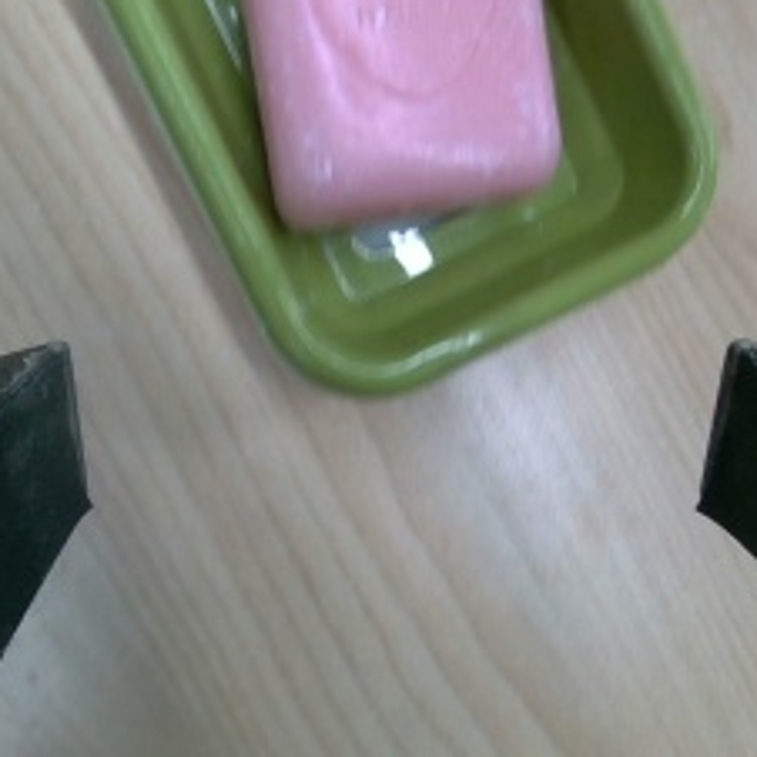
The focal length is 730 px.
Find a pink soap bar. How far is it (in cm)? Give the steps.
Position in the image: (396, 38)
Endpoints: (260, 94), (548, 53)
Apparent span = √((548 - 260)² + (94 - 53)²) = 291 px
Actual span ≈ 5.0 cm
Distance = focal length · actual span / apparent span = 730 · 5.0 / 291 = 12.5 cm
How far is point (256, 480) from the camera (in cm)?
15.9
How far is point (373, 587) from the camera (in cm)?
16.2
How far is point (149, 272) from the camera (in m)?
0.155
